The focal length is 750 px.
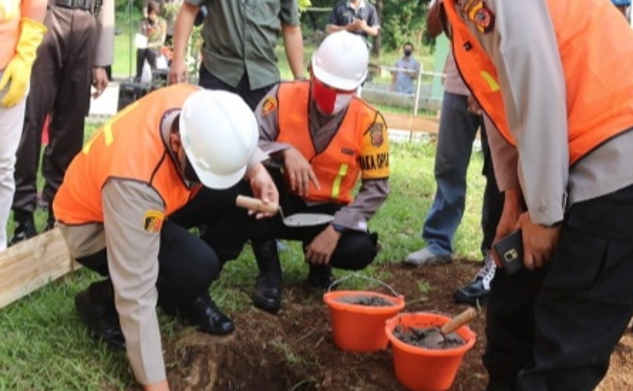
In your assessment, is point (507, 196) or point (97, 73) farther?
point (97, 73)

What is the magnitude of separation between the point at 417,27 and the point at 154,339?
2535cm

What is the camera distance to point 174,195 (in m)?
2.78

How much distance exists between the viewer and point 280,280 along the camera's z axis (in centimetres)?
394

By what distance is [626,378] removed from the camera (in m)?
3.16

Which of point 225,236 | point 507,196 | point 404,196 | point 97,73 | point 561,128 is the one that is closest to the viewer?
point 561,128

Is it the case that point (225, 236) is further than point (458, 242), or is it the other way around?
point (458, 242)

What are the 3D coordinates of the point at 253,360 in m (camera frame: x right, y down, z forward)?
(-0.28, 0.73, 3.35)

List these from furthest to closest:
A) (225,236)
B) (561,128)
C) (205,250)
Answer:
(225,236) → (205,250) → (561,128)

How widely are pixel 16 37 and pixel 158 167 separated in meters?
1.40

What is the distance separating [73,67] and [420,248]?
240cm

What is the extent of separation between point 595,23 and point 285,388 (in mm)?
2096

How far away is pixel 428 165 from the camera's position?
785 centimetres

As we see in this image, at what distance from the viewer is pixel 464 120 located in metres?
4.23

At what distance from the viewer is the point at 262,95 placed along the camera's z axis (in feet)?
15.6

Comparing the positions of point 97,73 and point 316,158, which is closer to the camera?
point 316,158

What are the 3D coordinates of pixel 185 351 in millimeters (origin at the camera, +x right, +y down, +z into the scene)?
(-561, 669, 3234)

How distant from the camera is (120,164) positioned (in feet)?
8.49

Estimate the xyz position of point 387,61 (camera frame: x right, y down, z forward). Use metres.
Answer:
(2.19, -4.13, 23.07)

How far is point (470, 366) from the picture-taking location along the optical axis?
3.27m

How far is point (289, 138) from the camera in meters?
3.80

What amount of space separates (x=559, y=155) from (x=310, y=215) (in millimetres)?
1975

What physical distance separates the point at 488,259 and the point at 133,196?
6.82 ft
